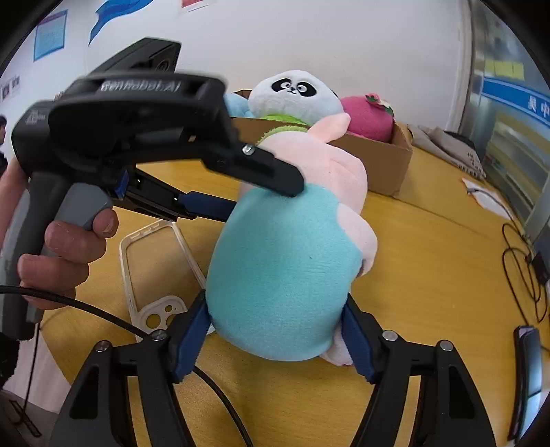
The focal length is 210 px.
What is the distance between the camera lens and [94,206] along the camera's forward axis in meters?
0.082

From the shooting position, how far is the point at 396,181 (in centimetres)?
26.1

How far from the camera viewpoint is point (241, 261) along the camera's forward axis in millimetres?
101

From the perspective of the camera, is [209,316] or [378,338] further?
[209,316]

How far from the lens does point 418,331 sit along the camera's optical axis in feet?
0.470

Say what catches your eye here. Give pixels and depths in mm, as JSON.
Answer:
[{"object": "phone case", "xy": [155, 268], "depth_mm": 188}, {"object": "panda", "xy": [296, 96], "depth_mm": 282}]

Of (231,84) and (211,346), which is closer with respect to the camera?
(211,346)

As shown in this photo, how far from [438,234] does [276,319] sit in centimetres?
27.7

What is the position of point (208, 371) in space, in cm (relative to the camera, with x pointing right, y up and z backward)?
(-4.7, -9.9, -12.7)

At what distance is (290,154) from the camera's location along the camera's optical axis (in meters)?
0.129

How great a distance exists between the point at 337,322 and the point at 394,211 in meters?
0.226

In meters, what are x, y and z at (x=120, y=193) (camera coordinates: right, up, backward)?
(-0.088, 0.025, -0.097)

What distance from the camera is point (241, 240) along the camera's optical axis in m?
0.104

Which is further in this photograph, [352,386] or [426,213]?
[426,213]

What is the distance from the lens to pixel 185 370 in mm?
64

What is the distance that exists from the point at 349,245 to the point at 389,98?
39.93 inches

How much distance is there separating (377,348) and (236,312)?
0.065 m

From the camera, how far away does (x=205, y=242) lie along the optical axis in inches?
8.42
